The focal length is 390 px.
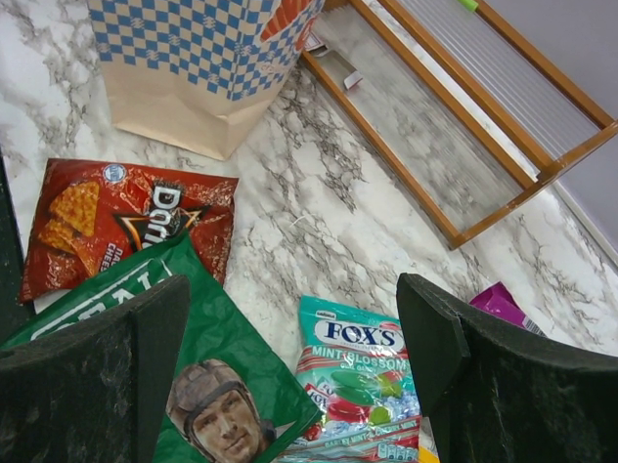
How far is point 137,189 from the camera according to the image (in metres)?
0.439

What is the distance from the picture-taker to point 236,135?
0.515 m

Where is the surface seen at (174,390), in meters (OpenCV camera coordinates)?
(-0.126, 0.148, 0.357)

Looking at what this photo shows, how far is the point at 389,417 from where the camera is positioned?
1.186ft

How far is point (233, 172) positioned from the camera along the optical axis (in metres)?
0.509

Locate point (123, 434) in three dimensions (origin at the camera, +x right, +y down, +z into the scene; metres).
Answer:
(-0.045, 0.050, 0.093)

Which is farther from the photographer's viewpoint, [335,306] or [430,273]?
[430,273]

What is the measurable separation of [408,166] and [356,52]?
0.242 m

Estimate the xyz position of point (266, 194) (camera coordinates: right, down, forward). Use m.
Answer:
(-0.055, -0.048, 0.503)

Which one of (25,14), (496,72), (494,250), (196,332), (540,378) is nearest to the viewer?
(540,378)

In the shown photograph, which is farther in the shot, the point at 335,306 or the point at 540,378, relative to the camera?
the point at 335,306

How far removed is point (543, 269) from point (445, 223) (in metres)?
0.164

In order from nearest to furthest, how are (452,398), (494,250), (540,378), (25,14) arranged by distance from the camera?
(540,378)
(452,398)
(494,250)
(25,14)

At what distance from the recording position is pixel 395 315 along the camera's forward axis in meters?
0.461

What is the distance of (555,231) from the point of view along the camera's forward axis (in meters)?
0.564

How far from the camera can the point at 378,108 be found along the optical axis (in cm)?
60.9

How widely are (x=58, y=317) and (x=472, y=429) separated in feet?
1.278

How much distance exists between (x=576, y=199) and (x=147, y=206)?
62.8 centimetres

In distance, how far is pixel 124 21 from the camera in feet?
1.310

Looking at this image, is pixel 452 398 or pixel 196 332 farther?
pixel 196 332

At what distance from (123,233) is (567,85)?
0.542 metres

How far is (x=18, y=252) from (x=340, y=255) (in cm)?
36.4

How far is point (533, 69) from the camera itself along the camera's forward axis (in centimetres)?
47.2
